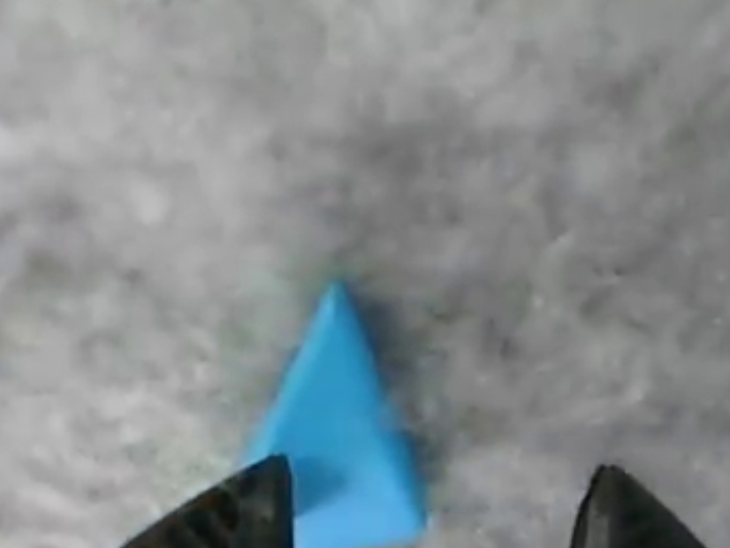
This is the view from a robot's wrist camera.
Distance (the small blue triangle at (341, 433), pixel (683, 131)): 2.1 in.
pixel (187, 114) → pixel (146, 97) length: 0.2 in.
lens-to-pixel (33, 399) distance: 4.9 in.
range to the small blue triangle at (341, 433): 4.8 in.
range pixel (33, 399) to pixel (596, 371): 2.9 in.
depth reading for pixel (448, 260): 4.6 in.
